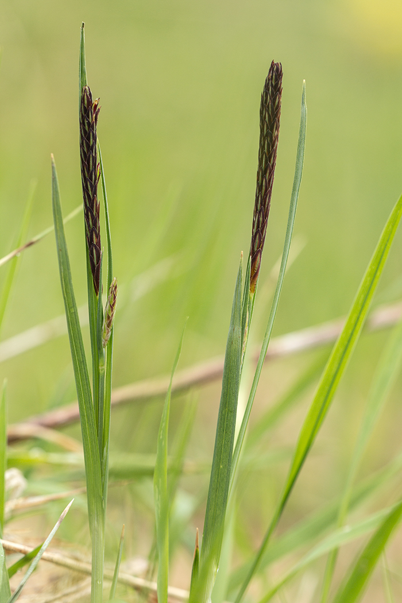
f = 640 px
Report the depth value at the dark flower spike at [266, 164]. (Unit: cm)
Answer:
Approximately 8.4 centimetres.
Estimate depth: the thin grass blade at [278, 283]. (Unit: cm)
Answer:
Close to 9.4 centimetres.
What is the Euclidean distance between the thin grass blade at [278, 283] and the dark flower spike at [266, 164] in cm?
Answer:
Looks like 1.8 centimetres.
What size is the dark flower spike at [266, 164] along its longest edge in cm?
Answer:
Around 3.0 centimetres long.
